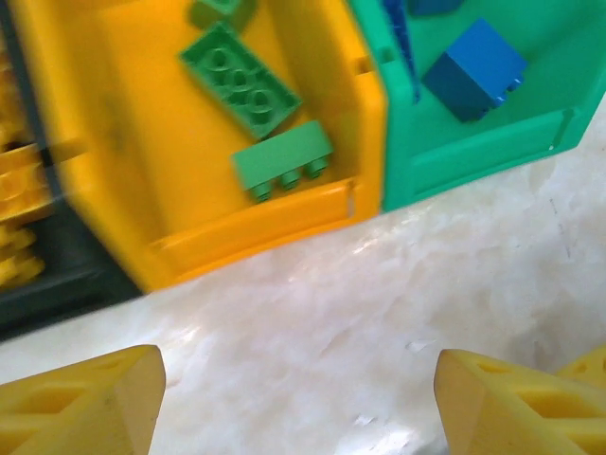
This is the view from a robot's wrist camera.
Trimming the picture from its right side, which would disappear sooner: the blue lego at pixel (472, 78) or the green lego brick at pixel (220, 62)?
the blue lego
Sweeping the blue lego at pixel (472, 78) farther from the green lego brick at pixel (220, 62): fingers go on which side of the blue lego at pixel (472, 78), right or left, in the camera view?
left
